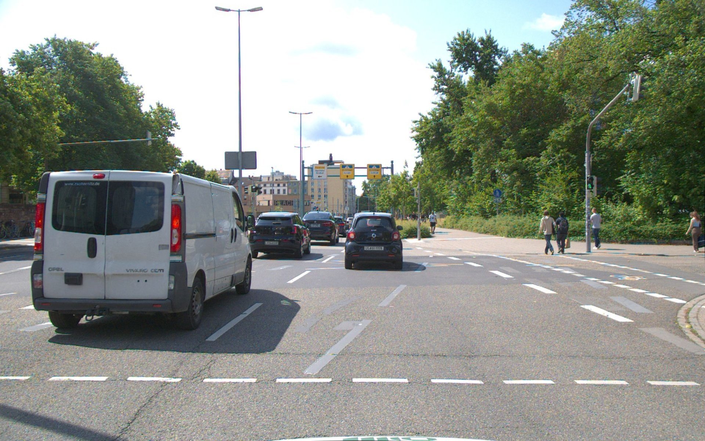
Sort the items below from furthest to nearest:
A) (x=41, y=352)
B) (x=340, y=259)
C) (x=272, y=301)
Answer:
(x=340, y=259), (x=272, y=301), (x=41, y=352)

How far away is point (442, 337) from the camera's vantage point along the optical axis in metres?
7.38

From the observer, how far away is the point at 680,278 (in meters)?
14.3

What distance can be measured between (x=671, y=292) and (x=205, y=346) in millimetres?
9440

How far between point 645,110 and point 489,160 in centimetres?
1654

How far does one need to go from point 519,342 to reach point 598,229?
2188 centimetres

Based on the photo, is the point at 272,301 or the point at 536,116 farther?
the point at 536,116

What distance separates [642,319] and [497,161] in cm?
3071

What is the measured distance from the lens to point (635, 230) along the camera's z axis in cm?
2974

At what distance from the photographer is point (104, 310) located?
6.54 m

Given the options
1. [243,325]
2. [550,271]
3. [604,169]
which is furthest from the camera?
[604,169]

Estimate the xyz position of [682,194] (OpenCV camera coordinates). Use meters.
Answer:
(15.80, -1.01, 28.86)

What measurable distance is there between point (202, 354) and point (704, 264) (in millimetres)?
16529

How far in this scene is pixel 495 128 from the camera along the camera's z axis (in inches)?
1699

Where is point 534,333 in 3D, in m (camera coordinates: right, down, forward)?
(2.31, 1.45, 7.76)

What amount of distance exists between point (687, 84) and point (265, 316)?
22.4 m

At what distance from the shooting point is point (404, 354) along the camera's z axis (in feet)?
21.5

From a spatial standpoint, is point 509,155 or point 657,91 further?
point 509,155

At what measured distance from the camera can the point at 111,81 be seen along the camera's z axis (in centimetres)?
5916

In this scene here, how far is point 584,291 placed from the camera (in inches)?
473

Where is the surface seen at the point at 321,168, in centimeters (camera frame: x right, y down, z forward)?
(-434, -554, 7088)

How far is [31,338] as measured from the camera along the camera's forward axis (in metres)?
7.06

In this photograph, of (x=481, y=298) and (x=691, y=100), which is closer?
(x=481, y=298)
